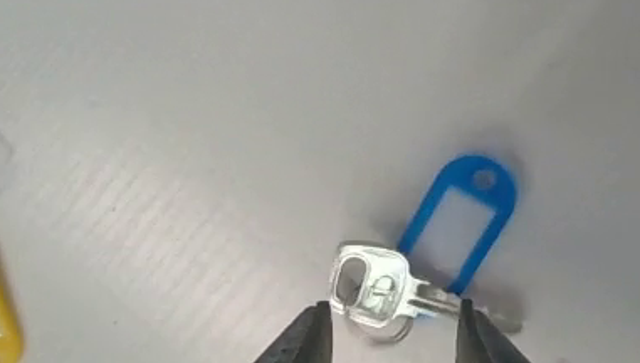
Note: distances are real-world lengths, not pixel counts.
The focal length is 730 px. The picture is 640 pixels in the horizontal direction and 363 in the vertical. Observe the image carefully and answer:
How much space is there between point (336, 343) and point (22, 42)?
0.122m

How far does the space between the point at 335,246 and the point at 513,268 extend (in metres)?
0.049

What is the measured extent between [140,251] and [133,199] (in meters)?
0.015

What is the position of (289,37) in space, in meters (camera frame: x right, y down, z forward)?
(-0.007, -0.038, 0.198)

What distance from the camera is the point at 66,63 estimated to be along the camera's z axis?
0.702ft

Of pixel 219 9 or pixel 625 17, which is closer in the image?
pixel 625 17

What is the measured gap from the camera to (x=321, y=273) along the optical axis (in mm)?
203

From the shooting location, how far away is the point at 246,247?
20.7cm

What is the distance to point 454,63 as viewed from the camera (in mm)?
189

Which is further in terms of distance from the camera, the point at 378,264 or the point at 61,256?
the point at 61,256

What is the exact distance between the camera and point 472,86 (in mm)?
188

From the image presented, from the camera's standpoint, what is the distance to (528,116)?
0.186m

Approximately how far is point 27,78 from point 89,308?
0.223 ft

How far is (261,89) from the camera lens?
0.661 feet

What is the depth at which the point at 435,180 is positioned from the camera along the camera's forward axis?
192mm

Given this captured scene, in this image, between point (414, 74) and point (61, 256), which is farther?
point (61, 256)

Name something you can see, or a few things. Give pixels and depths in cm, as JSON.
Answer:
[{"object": "blue key", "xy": [422, 264], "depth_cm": 19.6}]

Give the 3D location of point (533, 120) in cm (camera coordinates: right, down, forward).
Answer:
(5.6, -1.6, 18.5)
